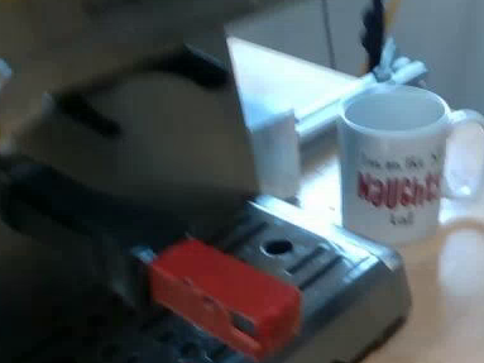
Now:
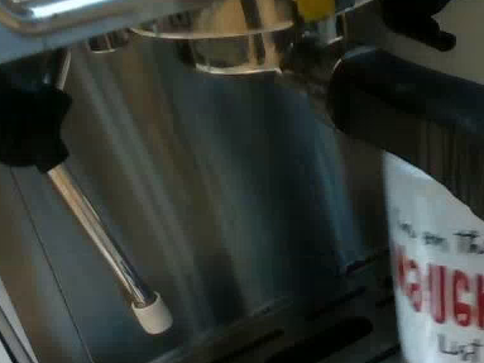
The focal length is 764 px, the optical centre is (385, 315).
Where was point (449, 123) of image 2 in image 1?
[96, 235]
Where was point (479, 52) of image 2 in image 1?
[153, 110]
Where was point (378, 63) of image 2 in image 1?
[38, 176]
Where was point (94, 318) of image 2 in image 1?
out of view
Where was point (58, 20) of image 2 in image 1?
out of view
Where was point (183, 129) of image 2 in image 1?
out of view
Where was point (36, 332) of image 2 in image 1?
out of view
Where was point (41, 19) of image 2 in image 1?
out of view
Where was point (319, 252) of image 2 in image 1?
[20, 298]
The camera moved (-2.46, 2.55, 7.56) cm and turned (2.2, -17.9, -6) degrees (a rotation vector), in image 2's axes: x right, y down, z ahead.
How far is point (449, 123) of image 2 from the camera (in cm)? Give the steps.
In image 1: (96, 235)
Lens distortion: small
With the camera's turn undone = (96, 235) rotated by (-2.2, 17.9, 6) degrees = (355, 253)
Parallax in y = 253 − 123 = 130 px
Pixels from centre = 253 − 315 = -62 px
Depth = (focal length × move down − pixels from centre × move ahead) / parallax = (764 × 2.55 − (-62) × 7.56) / 130 = (1948.2 − (-468.72)) / 130 = 2416.92 / 130 = 18.6 cm
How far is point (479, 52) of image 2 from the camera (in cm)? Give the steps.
In image 1: (153, 110)
Lens distortion: small
With the camera's turn undone = (153, 110) rotated by (-2.2, 17.9, 6) degrees = (419, 139)
Parallax in y = 139 − 52 = 87 px
Pixels from centre = 139 − 315 = -176 px
Depth = (focal length × move down − pixels from centre × move ahead) / parallax = (764 × 2.55 − (-176) × 7.56) / 87 = (1948.2 − (-1330.56)) / 87 = 3278.76 / 87 = 37.7 cm
